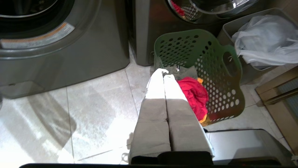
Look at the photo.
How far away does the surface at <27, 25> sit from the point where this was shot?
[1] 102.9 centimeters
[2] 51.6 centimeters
2
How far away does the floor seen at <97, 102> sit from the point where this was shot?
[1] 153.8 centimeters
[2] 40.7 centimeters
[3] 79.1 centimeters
3
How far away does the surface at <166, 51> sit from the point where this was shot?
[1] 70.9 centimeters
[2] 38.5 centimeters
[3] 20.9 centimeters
1
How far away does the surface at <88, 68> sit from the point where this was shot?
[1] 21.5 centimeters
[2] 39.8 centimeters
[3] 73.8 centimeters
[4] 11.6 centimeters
3
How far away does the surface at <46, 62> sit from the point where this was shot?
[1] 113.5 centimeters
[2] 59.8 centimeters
2
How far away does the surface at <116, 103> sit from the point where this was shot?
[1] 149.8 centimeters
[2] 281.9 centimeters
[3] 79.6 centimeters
3
